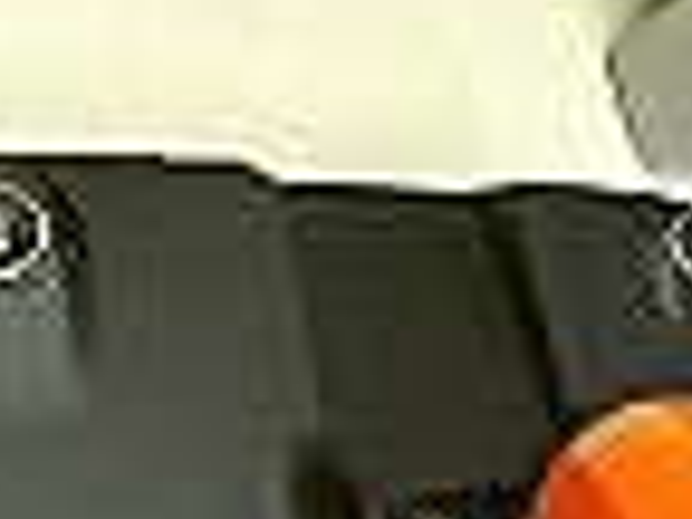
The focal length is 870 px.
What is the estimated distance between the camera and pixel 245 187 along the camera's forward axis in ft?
1.853

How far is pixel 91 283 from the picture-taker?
1.648 feet

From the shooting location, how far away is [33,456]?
1.491 ft

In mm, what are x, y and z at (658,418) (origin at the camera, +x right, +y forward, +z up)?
(73, 196, -37)

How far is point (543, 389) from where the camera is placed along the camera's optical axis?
24.55 inches

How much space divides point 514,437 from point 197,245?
258mm

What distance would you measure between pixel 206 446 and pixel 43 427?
0.273ft

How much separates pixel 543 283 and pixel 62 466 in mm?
358

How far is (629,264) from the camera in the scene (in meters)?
0.695

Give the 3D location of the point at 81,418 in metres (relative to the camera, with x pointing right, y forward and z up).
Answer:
(-0.138, 0.470, -0.084)

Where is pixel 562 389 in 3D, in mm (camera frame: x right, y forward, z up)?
(156, 612, -94)

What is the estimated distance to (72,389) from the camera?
475 mm

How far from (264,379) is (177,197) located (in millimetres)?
125

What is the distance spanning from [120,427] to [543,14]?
0.703 meters

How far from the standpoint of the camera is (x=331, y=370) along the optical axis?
1.883 feet

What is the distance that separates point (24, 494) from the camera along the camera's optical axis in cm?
44.5

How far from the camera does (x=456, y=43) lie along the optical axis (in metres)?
0.989
